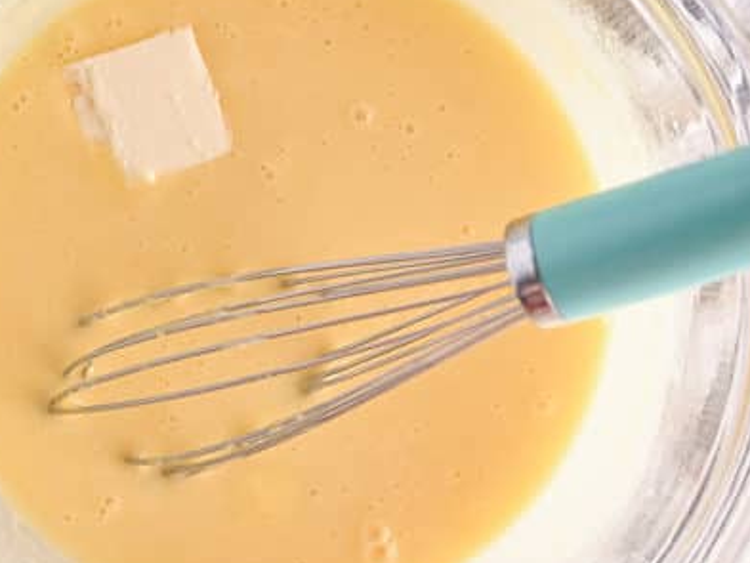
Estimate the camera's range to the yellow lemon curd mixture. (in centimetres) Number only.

63

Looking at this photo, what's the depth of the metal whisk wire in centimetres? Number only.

63

